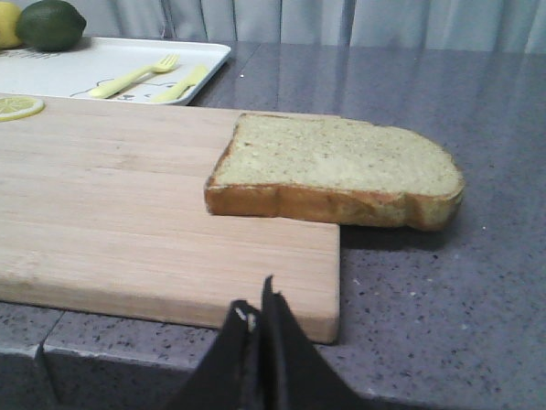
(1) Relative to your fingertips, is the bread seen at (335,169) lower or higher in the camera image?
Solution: higher
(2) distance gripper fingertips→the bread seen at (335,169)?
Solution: roughly 16.0 centimetres
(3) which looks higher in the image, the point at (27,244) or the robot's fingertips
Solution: the point at (27,244)
